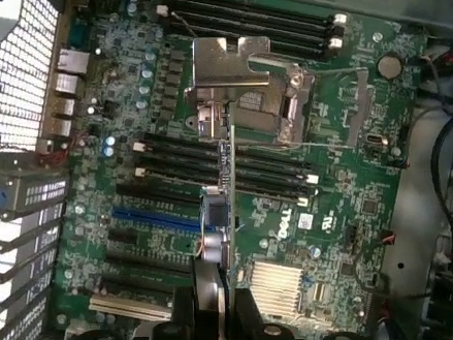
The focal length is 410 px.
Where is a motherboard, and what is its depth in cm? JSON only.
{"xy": [317, 185], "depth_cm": 34.7}
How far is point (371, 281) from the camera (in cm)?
35.6
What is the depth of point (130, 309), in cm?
35.1
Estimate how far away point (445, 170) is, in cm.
36.5
